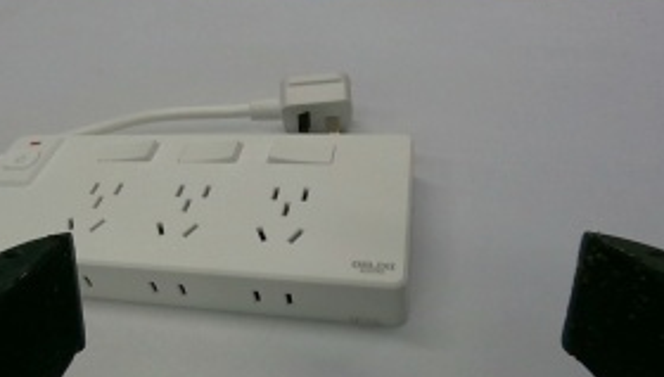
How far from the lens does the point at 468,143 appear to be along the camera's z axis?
0.27m

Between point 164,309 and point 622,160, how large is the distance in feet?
0.70

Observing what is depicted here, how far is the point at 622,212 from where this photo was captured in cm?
22.7

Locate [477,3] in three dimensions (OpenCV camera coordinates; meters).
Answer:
(0.100, -0.129, 0.380)

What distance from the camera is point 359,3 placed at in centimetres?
40.0

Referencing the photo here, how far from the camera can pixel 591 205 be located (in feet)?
0.76

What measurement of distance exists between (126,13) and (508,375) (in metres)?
0.42

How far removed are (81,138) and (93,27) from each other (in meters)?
0.21

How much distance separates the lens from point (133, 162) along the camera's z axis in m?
0.24

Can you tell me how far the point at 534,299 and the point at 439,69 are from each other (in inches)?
6.62

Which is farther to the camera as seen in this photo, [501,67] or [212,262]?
[501,67]

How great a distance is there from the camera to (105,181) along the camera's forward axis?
23.3 cm

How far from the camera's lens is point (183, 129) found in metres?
0.30

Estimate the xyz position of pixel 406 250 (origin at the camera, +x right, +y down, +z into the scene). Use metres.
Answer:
(0.026, 0.023, 0.190)

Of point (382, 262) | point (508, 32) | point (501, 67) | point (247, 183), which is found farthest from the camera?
point (508, 32)

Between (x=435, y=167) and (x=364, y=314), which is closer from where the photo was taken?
(x=364, y=314)

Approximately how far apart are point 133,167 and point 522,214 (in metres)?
0.18

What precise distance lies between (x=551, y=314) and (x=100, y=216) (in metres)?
0.18

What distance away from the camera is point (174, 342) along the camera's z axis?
0.19m

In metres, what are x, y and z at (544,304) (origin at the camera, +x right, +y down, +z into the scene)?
(0.077, 0.043, 0.196)

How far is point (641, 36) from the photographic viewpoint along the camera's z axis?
1.073 ft

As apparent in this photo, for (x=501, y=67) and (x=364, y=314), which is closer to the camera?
(x=364, y=314)

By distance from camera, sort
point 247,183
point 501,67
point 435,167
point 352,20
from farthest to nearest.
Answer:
point 352,20, point 501,67, point 435,167, point 247,183
